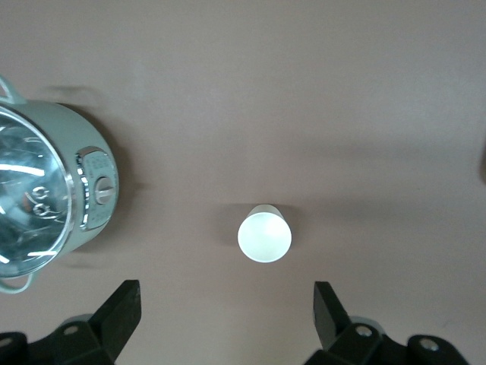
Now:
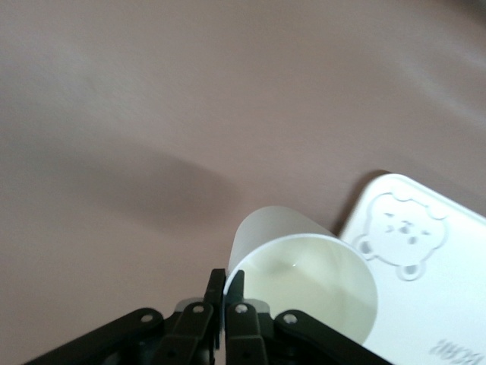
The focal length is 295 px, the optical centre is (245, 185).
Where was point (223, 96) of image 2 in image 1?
[392, 38]
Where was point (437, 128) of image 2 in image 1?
out of view
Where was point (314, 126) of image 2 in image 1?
[464, 31]
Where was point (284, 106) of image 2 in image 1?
[437, 26]
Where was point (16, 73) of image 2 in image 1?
[262, 78]
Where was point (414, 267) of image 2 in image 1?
out of view
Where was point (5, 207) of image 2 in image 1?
[277, 162]
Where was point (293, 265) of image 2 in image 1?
out of view
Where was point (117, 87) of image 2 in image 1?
[322, 61]
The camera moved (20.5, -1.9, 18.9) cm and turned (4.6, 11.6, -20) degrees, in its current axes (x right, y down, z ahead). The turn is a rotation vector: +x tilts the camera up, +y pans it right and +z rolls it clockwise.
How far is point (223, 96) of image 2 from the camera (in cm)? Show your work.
Match in image 1: (392, 38)
Lens distortion: small
Without the rotation = (392, 38) rotated by (-4.6, -11.6, 20) degrees = (353, 119)
Parallax in x = 353 - 223 = 130 px
Pixels from centre = 353 - 245 = 108 px
Depth = (focal length × move right - pixels from centre × move ahead) / parallax = (295 × 20.5 - 108 × 18.9) / 130 = (6047.5 - 2041.2) / 130 = 4006.3 / 130 = 30.8 cm
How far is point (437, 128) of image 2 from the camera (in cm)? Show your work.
Match in image 1: out of view, so can't triangulate
Depth by eye ≈ 32.1 cm
